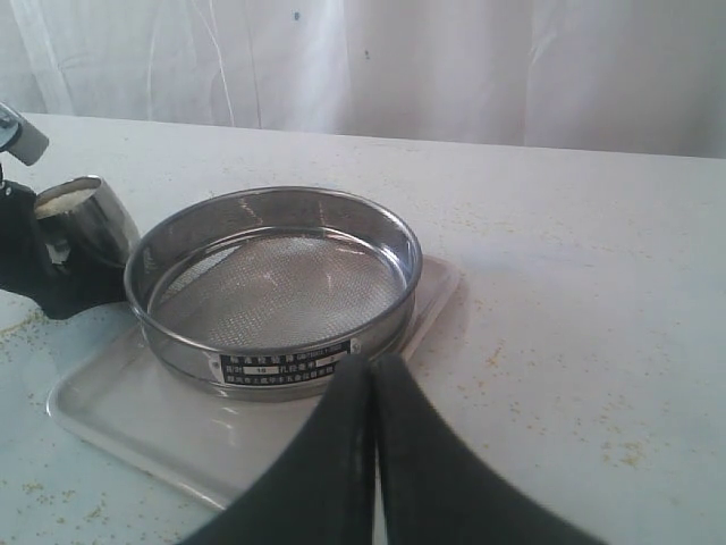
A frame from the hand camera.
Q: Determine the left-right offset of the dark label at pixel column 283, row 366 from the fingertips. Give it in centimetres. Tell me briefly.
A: 4.4 cm to the left.
